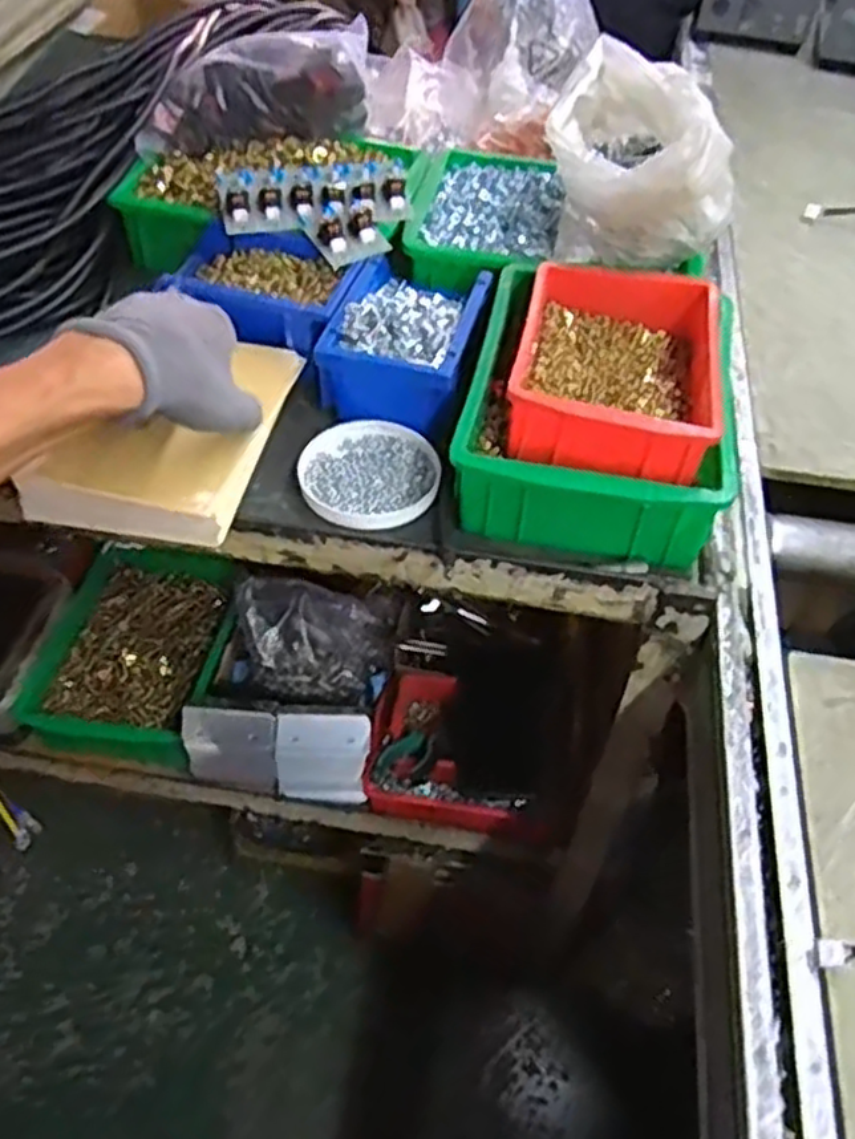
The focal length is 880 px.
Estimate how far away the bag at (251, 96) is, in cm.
76.9
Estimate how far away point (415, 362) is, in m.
0.649
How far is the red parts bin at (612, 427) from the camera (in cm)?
61.5
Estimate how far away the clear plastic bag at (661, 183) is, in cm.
69.1
